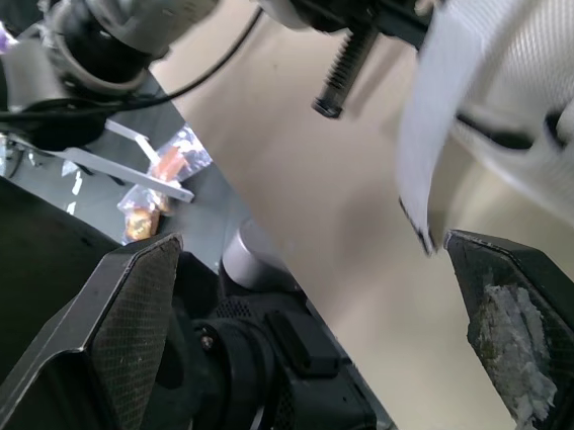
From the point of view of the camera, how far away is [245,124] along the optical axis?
0.28 m

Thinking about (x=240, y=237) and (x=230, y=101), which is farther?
(x=240, y=237)

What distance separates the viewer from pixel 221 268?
43.1 centimetres

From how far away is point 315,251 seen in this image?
208mm

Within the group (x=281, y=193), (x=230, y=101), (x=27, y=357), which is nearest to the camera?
(x=27, y=357)

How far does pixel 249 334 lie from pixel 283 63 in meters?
0.20

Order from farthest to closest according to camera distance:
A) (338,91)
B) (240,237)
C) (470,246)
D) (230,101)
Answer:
1. (240,237)
2. (230,101)
3. (338,91)
4. (470,246)

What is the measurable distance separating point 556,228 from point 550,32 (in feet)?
0.24

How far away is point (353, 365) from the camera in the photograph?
6.93 inches

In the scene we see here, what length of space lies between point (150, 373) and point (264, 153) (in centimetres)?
19.0

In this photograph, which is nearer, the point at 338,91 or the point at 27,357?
the point at 27,357

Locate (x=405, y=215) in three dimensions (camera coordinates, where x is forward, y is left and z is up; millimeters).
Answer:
(177, -52, 0)

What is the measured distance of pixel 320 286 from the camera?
200mm

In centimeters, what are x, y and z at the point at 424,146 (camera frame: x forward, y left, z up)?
(13.0, -4.5, 2.3)

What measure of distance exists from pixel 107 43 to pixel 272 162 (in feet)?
0.42

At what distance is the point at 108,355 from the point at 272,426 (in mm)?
249

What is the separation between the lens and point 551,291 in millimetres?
68

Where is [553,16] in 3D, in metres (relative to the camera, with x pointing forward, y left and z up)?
(0.087, -0.059, 0.044)

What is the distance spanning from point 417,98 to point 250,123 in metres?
0.17

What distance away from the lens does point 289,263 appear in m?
0.22

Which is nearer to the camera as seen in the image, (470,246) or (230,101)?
(470,246)

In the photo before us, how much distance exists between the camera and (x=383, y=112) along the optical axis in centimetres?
20.0

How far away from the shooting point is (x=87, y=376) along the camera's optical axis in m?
0.06
